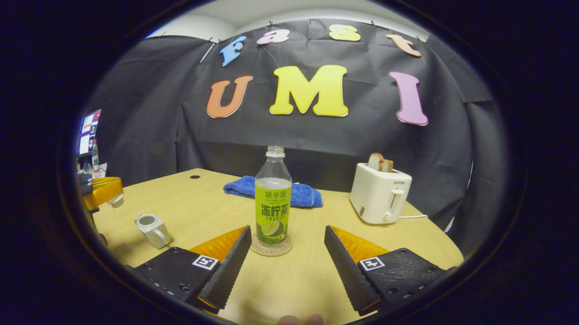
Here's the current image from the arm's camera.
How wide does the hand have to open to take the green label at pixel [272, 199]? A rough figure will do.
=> 0.05 metres.
